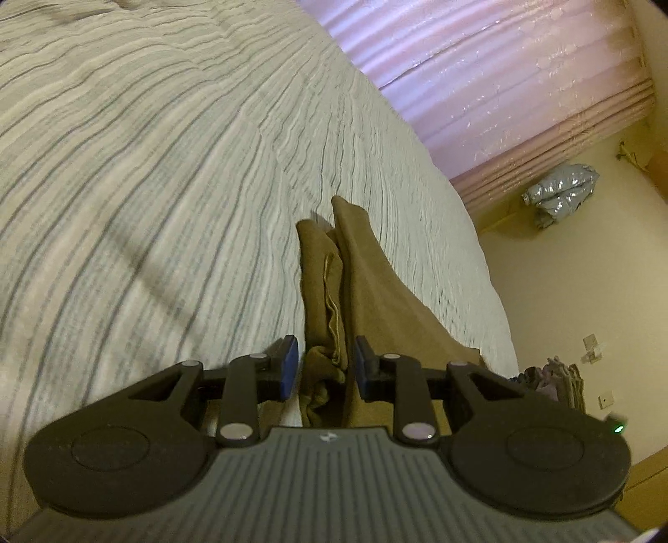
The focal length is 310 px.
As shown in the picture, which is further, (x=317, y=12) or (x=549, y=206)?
(x=549, y=206)

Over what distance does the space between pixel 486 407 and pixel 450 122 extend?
6.237 feet

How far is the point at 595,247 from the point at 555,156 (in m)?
0.707

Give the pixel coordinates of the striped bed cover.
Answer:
[167,167]

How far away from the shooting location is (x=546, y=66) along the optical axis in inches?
48.57

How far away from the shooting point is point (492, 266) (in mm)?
2144

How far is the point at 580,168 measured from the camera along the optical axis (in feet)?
5.304

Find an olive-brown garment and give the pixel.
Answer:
(368, 293)

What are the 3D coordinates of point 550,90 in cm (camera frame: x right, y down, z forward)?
(136.6, -112.4, 135.3)

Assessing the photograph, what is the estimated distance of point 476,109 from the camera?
1.528 meters

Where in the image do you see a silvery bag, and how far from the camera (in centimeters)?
(560, 192), 170.4 centimeters

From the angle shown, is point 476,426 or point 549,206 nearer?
point 476,426

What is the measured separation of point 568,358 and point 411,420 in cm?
212.6

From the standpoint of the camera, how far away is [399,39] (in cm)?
123.0

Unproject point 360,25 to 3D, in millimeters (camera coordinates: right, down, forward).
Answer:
(132, -1191, 1170)

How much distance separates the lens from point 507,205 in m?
2.023

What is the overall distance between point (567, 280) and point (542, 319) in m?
0.337

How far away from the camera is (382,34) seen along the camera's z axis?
120.8cm

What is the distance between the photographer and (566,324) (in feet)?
5.260
